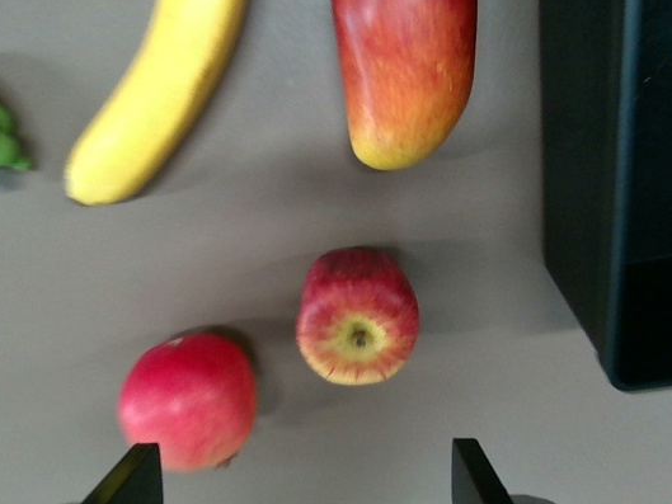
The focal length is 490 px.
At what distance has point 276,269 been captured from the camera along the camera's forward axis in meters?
0.30

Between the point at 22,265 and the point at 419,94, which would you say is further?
the point at 22,265

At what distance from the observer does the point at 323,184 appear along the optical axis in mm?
281

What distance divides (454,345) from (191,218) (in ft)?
0.60

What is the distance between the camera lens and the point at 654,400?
337mm

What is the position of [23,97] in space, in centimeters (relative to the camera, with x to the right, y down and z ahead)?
(-16.6, -8.2, 26.3)

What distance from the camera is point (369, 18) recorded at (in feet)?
0.66

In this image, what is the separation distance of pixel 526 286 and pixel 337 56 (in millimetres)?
177

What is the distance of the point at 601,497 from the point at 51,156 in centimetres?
44.9

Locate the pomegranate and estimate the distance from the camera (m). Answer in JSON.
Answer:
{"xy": [189, 399], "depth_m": 0.266}

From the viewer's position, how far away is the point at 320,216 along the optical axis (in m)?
0.29

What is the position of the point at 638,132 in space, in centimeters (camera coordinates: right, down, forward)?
(16.6, -6.6, 26.9)

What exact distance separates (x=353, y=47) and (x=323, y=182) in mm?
85

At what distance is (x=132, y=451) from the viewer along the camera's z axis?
0.14 meters

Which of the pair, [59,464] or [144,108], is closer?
[144,108]

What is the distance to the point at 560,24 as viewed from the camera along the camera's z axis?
0.22m

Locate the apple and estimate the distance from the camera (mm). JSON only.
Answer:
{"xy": [358, 315], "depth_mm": 246}

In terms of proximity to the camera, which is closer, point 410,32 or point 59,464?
point 410,32

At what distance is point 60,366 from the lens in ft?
1.08
